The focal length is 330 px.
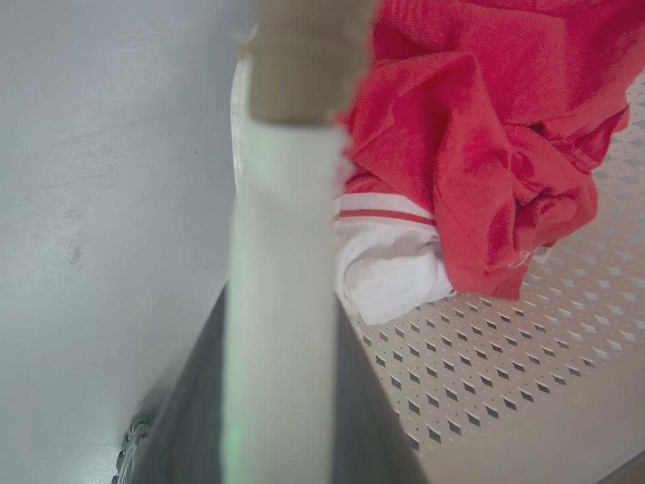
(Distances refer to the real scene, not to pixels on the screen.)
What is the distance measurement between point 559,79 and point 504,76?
2.9cm

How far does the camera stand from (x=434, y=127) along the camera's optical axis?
0.550ft

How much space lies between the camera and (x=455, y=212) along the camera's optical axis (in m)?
0.178

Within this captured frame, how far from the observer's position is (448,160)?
6.55 inches

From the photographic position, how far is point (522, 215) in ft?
0.663

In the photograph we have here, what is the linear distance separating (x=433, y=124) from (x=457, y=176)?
0.029 m

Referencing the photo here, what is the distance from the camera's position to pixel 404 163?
17.2 centimetres

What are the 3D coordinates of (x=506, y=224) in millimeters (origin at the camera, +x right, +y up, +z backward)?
(97, 10, -185)

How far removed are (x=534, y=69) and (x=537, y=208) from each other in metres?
0.075

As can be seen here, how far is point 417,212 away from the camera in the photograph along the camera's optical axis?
183 mm

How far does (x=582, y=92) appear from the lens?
181mm

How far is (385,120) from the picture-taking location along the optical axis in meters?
0.163

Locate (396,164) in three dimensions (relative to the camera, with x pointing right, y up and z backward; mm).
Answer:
(37, 40, -172)

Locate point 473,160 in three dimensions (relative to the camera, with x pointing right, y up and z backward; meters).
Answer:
(0.075, 0.041, -0.171)

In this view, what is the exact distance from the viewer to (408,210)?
18.2 cm
